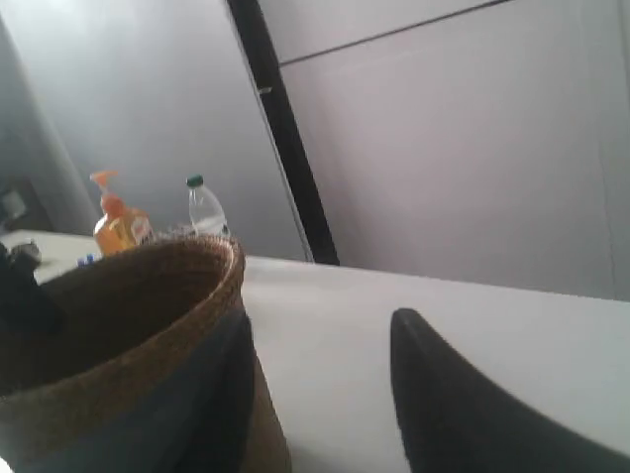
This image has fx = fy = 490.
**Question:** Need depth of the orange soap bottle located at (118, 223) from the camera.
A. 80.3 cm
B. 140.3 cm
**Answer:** A

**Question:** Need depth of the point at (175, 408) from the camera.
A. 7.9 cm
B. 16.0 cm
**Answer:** A

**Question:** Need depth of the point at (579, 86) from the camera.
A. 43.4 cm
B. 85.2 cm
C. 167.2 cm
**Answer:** B

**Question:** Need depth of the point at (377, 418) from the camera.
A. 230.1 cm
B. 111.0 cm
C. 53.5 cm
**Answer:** C

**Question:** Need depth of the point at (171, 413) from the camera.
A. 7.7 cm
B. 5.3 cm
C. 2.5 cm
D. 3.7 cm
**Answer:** A

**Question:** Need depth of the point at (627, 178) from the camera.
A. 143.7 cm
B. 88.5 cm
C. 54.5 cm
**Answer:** B

